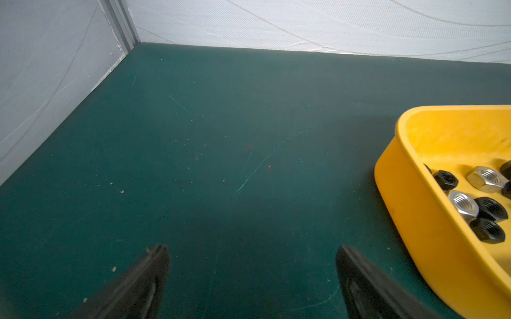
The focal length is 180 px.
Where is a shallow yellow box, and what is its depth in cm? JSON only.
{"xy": [455, 138], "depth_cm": 19.1}
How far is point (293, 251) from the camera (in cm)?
15.2
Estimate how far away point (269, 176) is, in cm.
19.5
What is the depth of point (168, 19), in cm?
34.6
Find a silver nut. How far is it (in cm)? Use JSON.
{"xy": [462, 197], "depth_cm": 16.9}
